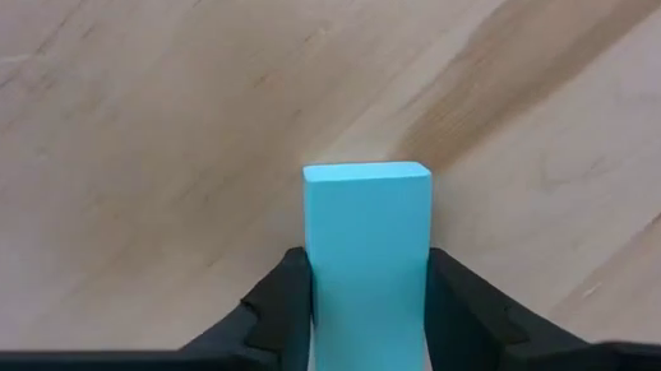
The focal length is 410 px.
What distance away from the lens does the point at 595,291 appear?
0.389ft

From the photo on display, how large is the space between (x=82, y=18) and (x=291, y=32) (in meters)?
0.04

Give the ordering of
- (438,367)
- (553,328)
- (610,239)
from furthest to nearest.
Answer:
(610,239), (438,367), (553,328)

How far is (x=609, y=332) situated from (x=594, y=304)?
0.01m

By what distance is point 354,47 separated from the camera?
0.304 ft

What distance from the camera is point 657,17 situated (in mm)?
100

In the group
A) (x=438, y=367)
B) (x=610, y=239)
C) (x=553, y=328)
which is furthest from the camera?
(x=610, y=239)

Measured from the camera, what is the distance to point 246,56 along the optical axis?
0.09m

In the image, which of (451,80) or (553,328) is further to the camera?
(451,80)

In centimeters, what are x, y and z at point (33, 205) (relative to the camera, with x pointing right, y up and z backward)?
(-6.8, -0.5, -9.3)

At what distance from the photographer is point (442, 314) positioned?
8.5cm

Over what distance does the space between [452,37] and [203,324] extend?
0.09 m

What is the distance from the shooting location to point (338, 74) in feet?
0.31

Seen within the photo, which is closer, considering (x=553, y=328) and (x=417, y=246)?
(x=553, y=328)

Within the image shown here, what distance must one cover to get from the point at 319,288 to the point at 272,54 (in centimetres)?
5.3

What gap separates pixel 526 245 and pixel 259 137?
77 mm

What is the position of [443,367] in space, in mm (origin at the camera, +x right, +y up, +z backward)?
(24, -38, -85)

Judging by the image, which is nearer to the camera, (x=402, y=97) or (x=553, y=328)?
(x=553, y=328)

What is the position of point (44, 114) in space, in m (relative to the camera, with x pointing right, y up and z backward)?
(-0.061, 0.015, -0.088)

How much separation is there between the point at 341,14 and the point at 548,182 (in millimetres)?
68

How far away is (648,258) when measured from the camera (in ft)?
0.39

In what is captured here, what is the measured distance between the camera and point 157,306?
10.3cm

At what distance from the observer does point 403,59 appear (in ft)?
0.31
